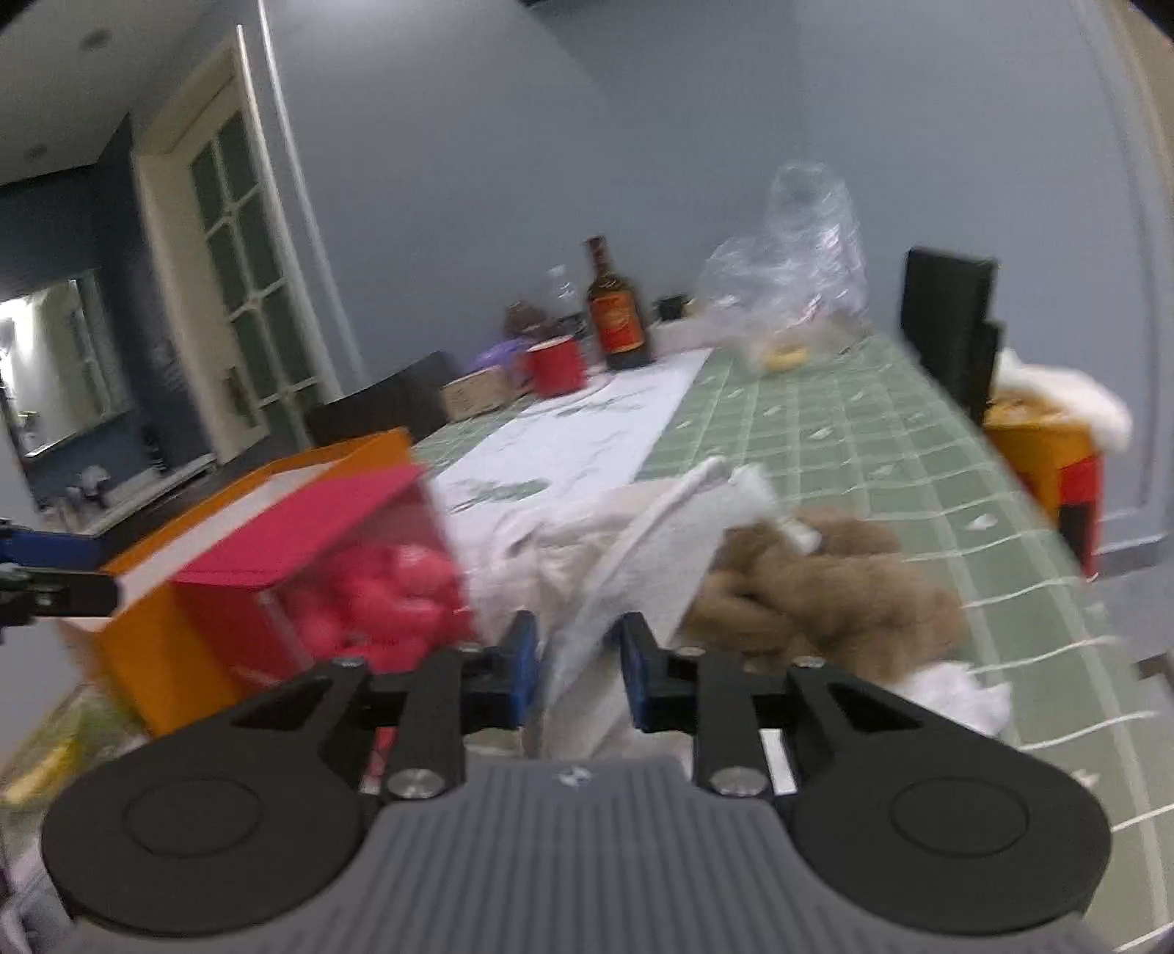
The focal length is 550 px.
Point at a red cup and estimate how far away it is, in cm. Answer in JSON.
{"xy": [556, 362], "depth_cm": 91.0}
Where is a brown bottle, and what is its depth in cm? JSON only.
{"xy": [613, 303], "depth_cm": 94.2}
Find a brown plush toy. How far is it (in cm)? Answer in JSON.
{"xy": [850, 604], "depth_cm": 16.8}
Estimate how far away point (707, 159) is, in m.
0.92
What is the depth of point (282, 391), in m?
1.75
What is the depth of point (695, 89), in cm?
86.0
